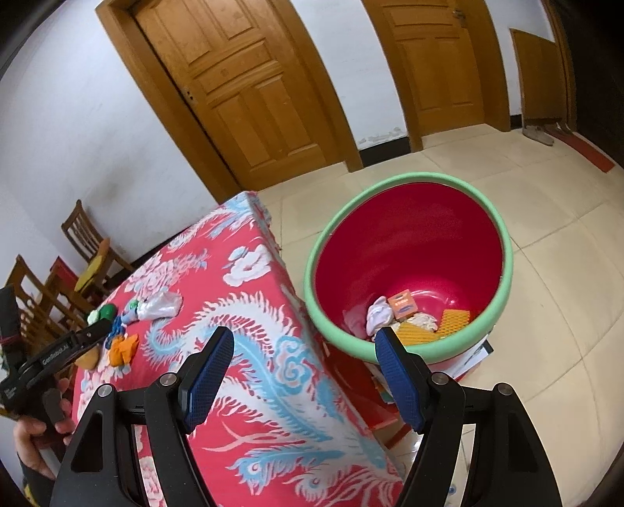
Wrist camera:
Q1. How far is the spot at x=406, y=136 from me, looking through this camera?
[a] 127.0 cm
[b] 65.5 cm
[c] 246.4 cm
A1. a

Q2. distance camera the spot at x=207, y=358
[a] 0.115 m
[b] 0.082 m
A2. b

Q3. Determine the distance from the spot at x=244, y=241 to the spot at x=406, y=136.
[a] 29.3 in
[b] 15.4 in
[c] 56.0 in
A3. c

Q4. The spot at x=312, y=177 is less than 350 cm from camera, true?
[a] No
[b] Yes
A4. b

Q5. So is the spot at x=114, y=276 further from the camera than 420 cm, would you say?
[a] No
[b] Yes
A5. a

